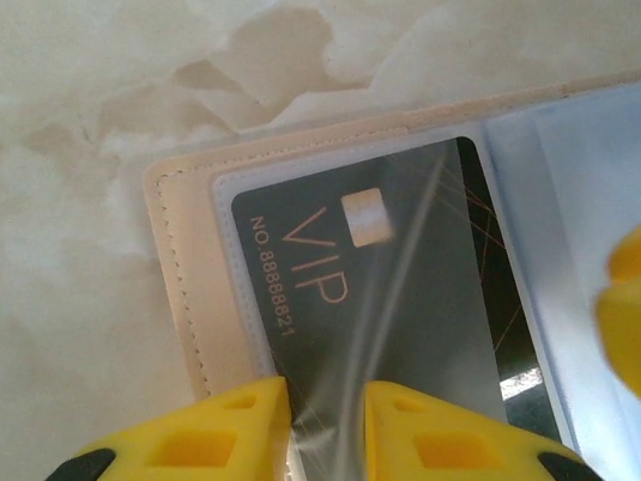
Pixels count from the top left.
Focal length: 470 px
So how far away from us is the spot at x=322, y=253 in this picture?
Roughly 0.101 m.

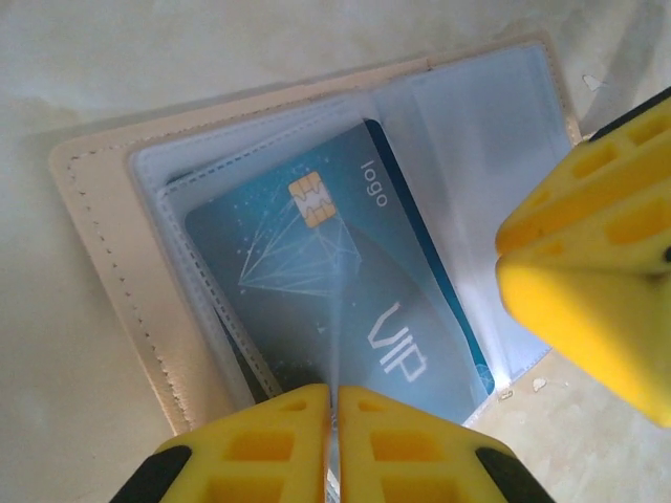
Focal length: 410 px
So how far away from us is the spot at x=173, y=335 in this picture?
Roughly 0.088 m.

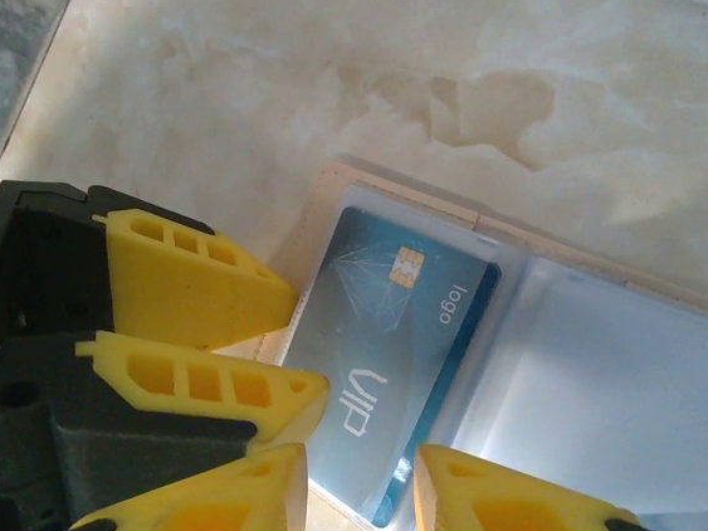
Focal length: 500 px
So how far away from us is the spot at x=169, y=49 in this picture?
Roughly 0.222 m.

